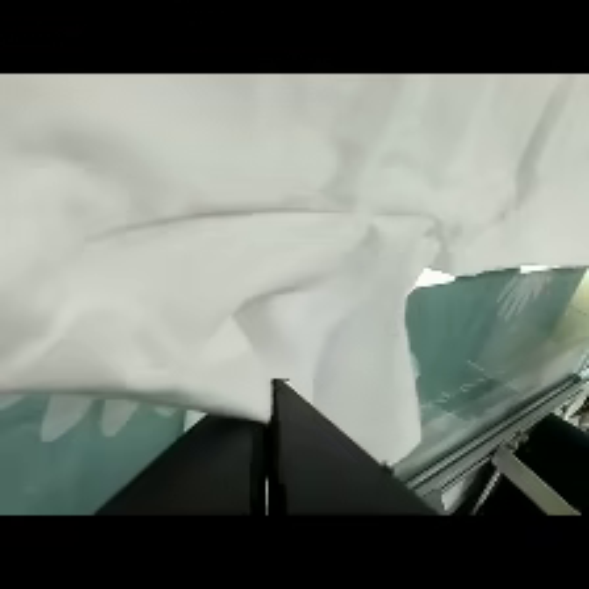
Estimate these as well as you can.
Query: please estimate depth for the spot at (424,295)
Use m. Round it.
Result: 0.31 m
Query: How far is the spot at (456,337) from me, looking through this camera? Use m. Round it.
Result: 0.37 m
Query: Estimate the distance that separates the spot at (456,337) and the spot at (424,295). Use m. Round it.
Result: 0.08 m
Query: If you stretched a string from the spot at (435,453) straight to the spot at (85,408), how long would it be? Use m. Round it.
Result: 0.34 m
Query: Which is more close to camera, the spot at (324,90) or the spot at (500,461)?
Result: The spot at (324,90)
